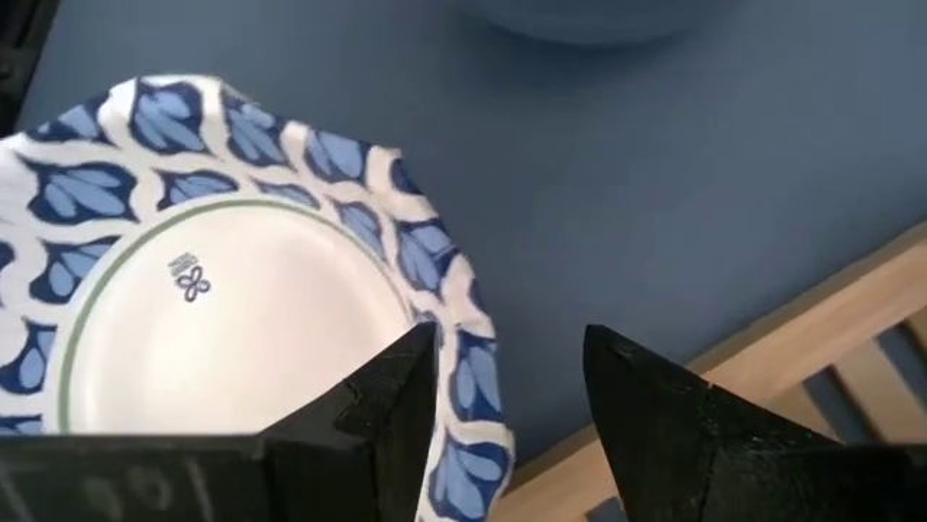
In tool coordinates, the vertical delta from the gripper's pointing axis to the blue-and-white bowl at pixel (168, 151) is 0.039 m up.
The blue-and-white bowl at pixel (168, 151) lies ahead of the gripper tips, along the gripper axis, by 0.038 m.
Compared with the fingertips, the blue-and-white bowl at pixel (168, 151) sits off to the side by 0.094 m to the left.
